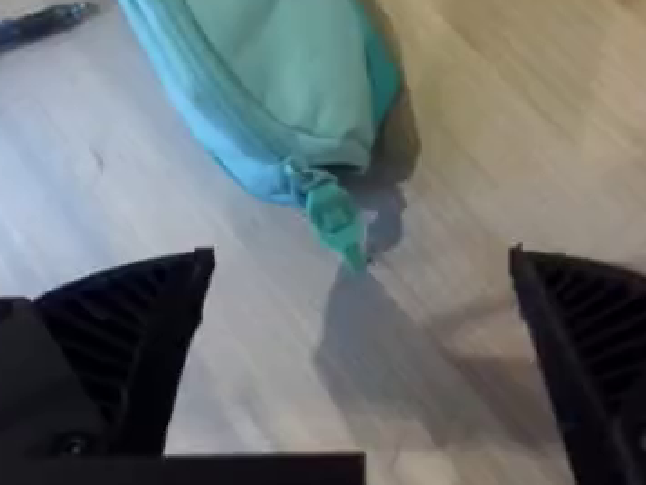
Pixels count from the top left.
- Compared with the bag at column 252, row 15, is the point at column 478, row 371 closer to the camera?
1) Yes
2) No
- 2
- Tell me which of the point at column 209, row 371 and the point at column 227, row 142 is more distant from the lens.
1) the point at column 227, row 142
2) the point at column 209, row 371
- 2
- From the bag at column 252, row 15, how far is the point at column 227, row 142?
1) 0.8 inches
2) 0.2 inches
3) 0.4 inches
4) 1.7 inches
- 4
